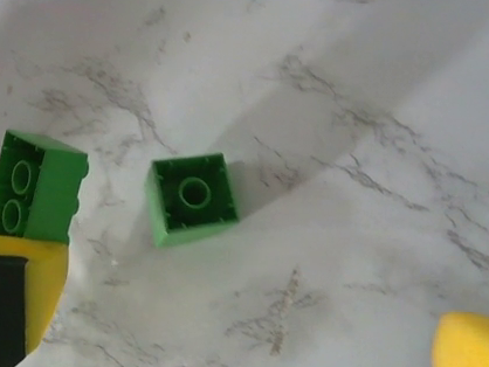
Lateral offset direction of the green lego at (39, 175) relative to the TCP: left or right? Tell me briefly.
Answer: Left!
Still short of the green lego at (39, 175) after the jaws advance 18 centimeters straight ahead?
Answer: no
